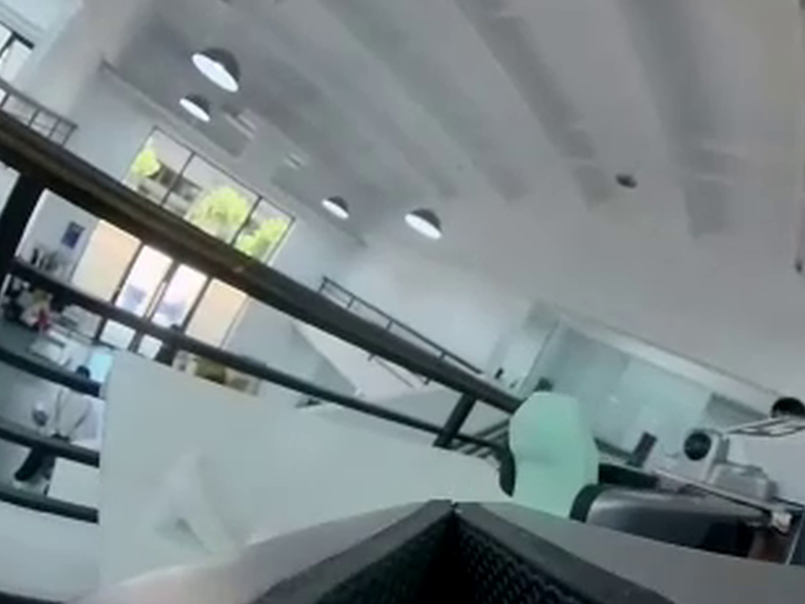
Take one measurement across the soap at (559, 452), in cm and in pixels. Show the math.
Actual span: about 4.1 cm
Endpoints: (509, 434), (597, 467)
Apparent span = sqrt((597 - 509)^2 + (467 - 434)^2) = 94 px
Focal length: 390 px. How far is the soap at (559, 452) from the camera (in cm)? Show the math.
Distance from the camera = focal length * actual span / apparent span = 390 * 4.1 / 94 = 17.0 cm
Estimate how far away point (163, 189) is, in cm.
584.3
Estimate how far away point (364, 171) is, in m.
6.653
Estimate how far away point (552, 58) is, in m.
3.285
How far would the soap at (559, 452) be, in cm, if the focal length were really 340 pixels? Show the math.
Distance from the camera = focal length * actual span / apparent span = 340 * 4.1 / 94 = 14.8 cm
